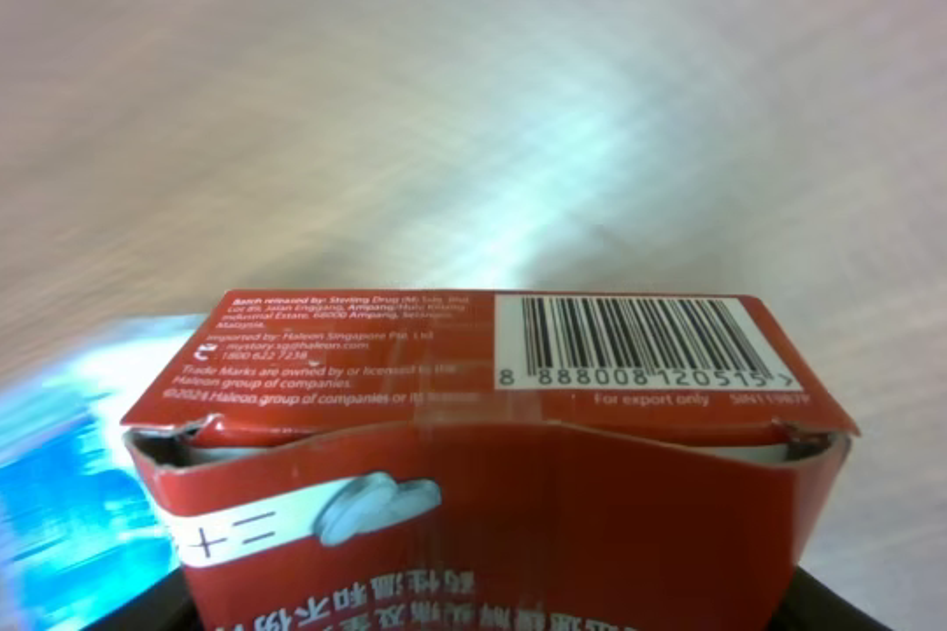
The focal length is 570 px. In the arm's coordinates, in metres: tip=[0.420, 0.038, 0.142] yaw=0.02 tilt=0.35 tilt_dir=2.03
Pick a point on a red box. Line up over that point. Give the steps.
Red box: at (439, 458)
Going straight down, the gripper lands at: (484, 522)
Gap right in the picture ~ 0.000 m
Gap up in the picture ~ 0.023 m
Picture right, in the arm's axes = (cos(yaw), sin(yaw)) = (cos(0.02), sin(0.02)) = (1.000, 0.020)
Picture up, in the arm's axes = (-sin(yaw), cos(yaw)) = (-0.020, 1.000)
Move = gap right * picture right + gap up * picture up = 0.000 * (1.000, 0.020) + 0.023 * (-0.020, 1.000) = (0.000, 0.023) m
New position = tip + move = (0.420, 0.038) + (0.000, 0.023) = (0.420, 0.061) m
Distance to move = sqrt(0.000**2 + 0.023**2) = 0.023 m
Lined up to begin with (within 0.02 m)? 0.023 >= 0.02, so no
